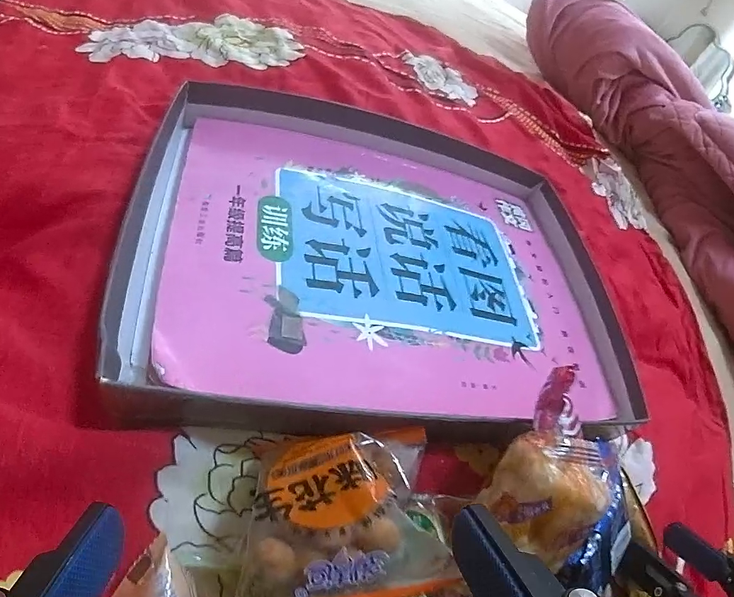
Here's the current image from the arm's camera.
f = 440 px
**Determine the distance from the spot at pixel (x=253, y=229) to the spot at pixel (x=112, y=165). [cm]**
About 9.4 cm.

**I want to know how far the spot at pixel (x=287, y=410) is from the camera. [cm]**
Around 14.7 cm.

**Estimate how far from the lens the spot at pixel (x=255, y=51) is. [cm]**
I'd say 35.0 cm.

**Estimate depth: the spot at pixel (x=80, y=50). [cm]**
27.9 cm or so.

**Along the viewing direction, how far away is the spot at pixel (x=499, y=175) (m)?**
It's roughly 0.354 m from the lens.

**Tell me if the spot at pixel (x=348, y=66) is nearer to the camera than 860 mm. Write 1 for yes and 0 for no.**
1

